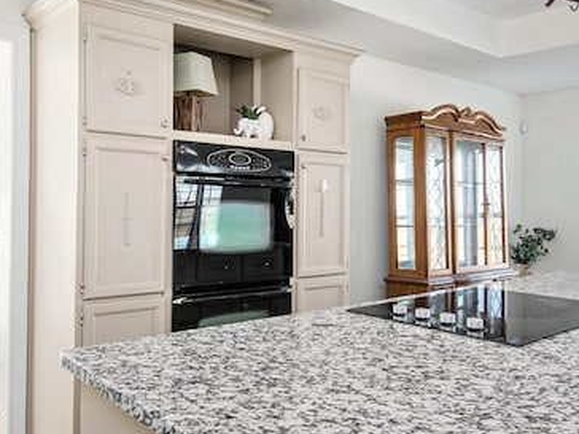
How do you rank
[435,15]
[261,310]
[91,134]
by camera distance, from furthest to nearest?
[435,15] → [261,310] → [91,134]

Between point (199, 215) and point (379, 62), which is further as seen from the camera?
point (379, 62)

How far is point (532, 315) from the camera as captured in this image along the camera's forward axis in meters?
1.79

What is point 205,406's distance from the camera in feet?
3.18

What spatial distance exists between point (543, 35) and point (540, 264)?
8.37 ft

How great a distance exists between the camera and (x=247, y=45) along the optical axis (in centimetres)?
307

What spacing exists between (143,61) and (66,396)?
58.6 inches

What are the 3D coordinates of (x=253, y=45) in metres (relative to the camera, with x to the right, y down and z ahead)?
(-0.19, -0.92, 3.06)

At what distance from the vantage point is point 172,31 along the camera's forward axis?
2.64 metres

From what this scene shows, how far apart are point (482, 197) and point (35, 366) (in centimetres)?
366

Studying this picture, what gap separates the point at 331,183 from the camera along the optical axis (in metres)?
3.40

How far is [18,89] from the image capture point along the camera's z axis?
2.67 metres

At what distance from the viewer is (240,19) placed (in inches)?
114

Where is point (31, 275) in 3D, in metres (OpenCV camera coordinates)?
(-1.25, 0.28, 2.75)

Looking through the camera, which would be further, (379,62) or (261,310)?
(379,62)

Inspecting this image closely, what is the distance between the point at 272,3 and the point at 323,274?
1.57m

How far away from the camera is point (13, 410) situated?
2741 mm

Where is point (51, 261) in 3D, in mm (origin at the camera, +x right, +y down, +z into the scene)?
(-1074, 201, 2571)

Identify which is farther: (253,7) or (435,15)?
(435,15)

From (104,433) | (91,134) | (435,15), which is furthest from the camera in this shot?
(435,15)

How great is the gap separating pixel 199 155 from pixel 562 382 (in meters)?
1.95

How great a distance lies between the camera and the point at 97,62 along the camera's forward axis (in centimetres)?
238

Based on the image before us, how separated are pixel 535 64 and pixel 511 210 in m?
1.73
